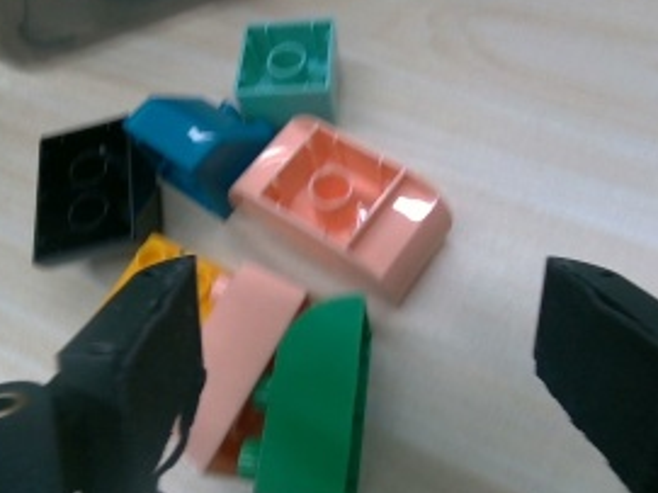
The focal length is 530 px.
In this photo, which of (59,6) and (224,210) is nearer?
(224,210)

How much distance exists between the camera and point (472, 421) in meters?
0.14

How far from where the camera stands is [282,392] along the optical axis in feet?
0.39

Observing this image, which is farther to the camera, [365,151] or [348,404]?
[365,151]

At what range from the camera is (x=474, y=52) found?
197 millimetres

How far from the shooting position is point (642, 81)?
0.597ft

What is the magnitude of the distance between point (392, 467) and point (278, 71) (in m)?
0.13

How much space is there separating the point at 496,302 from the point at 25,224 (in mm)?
165

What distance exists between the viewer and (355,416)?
12.3 centimetres

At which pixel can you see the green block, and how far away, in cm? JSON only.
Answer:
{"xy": [319, 401], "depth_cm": 11.8}

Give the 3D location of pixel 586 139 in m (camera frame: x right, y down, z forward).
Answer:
(0.085, -0.035, 0.175)

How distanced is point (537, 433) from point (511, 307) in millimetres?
35

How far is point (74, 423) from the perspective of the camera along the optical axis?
2.54 inches

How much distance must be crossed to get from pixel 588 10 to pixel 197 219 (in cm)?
16.3

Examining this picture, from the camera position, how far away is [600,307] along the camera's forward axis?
79 mm

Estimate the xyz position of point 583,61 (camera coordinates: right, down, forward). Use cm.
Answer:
(9.0, -6.5, 18.8)

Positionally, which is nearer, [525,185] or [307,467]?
[307,467]

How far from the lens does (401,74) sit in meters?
0.20
